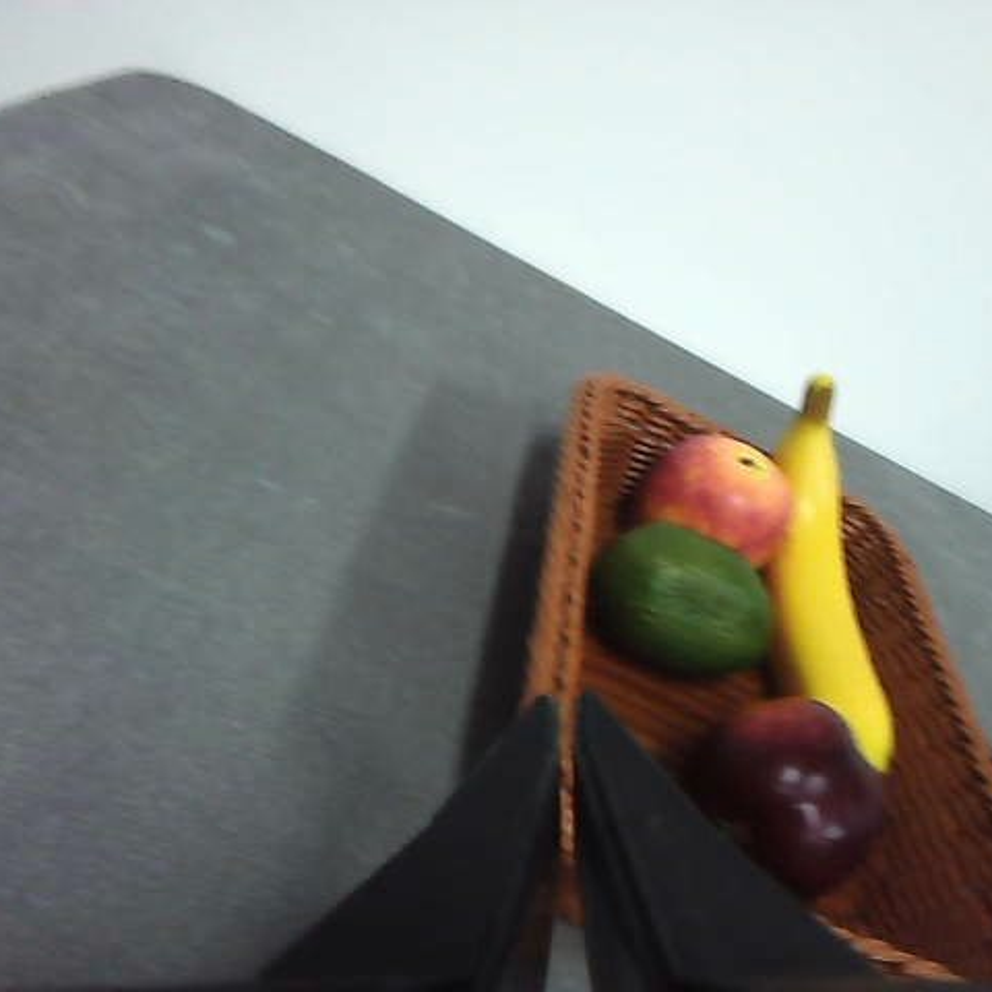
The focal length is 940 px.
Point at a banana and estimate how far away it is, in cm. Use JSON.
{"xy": [821, 579], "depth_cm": 43.1}
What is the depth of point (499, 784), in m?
0.096
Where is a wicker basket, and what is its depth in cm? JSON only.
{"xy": [935, 869], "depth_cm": 34.0}
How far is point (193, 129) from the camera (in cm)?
60.8
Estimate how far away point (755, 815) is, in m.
0.294
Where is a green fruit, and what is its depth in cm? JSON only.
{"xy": [678, 596], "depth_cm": 36.1}
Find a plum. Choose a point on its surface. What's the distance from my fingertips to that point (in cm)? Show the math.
Where the fingertips would meet: pixel (575, 722), depth ≈ 12.3 cm
Plum: pixel (792, 788), depth ≈ 29.3 cm
Forward = object depth − fingertip depth = 29.3 − 12.3 = 17.0 cm
Right of the fingertips ≈ 6.9 cm
Down from the fingertips ≈ 6.1 cm
Distance = √(forward² + right² + down²) = √(17.0² + 6.9² + 6.1²) = 19.3 cm
